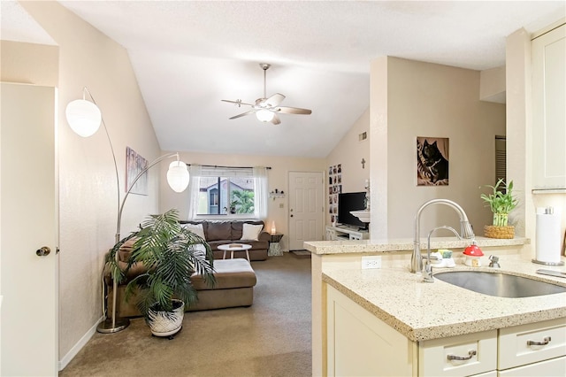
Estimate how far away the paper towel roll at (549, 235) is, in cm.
178.7
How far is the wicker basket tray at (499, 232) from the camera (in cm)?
198.8
